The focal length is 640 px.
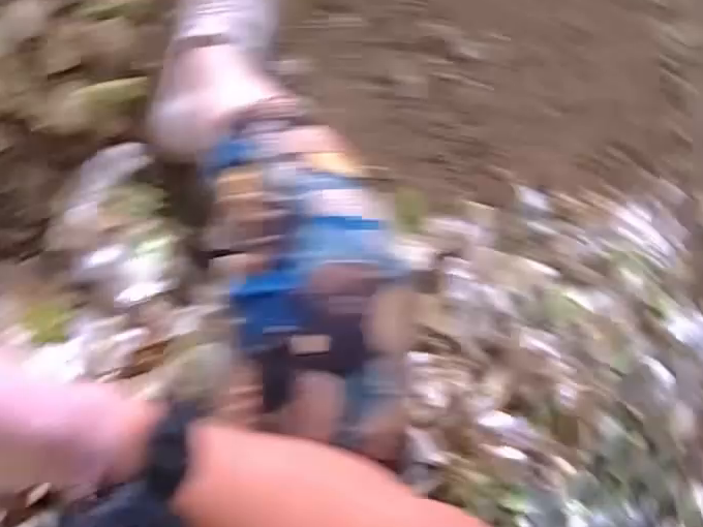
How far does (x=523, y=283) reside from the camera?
0.772 metres

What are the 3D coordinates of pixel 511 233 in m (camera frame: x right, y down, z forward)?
(0.206, -0.035, 0.791)

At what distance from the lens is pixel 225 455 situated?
0.279 metres

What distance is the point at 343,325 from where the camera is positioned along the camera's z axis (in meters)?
0.321

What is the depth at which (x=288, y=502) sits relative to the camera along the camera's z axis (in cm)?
27.6

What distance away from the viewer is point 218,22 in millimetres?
595

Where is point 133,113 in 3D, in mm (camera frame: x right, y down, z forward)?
(-203, -144, 567)

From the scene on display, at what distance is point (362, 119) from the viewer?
2.414 feet

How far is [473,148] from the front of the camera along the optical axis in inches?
30.72

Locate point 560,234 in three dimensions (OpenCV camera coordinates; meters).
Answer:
(0.281, -0.034, 0.812)

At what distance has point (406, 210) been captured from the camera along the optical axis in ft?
2.478

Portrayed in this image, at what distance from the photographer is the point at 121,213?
1.904 ft
